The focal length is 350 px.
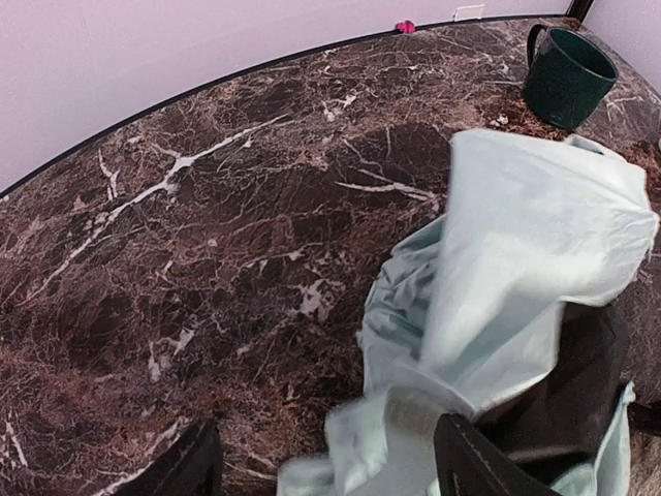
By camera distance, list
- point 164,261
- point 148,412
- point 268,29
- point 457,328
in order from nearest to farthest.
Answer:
1. point 457,328
2. point 148,412
3. point 164,261
4. point 268,29

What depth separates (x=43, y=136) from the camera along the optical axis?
280 millimetres

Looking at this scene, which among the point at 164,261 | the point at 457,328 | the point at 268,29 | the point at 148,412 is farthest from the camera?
the point at 268,29

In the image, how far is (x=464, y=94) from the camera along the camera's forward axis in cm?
32.6

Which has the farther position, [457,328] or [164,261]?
[164,261]

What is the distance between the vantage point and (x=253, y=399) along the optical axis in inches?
8.01

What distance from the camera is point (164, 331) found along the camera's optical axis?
0.721ft

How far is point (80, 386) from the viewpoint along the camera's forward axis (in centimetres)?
19.9

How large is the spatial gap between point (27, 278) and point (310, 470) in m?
0.274

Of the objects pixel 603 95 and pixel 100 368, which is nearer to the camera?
pixel 100 368

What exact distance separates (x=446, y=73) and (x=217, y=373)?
363mm

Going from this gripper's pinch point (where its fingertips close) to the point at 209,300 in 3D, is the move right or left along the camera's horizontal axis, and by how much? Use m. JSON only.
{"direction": "left", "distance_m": 0.079}

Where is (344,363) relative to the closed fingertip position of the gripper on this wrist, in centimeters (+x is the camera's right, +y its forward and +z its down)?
(1.2, 12.2, 1.7)

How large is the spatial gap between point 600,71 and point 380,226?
312 millimetres

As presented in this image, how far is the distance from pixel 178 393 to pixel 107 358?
6.0cm

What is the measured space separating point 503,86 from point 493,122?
0.249ft

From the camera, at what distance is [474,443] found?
71 mm

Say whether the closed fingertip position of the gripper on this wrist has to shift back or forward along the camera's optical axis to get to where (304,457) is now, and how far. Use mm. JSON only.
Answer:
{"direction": "forward", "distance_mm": 96}

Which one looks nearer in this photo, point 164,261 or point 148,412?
point 148,412

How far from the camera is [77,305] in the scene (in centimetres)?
22.5

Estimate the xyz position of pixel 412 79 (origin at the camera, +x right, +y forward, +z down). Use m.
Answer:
(0.095, 0.332, -0.177)

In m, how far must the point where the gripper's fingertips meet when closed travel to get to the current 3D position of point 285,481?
0.124

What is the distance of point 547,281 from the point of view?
0.445ft

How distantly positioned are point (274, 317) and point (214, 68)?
0.924 feet

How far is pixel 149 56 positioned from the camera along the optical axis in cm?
28.7

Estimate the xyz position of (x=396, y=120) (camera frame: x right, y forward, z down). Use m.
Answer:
(0.067, 0.303, -0.117)

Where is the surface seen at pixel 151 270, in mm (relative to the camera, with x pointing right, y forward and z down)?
(-125, 239, 15)
